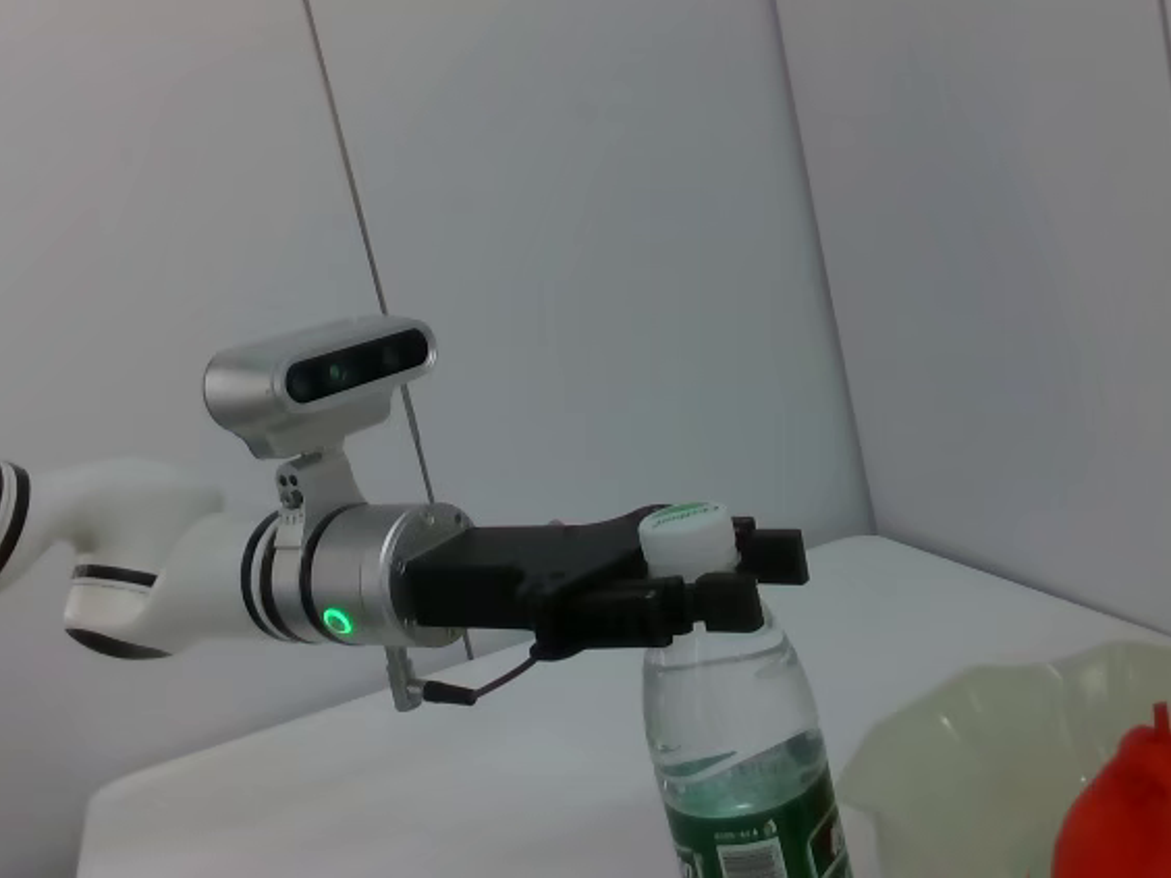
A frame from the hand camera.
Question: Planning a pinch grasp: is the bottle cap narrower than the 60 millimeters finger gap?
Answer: Yes

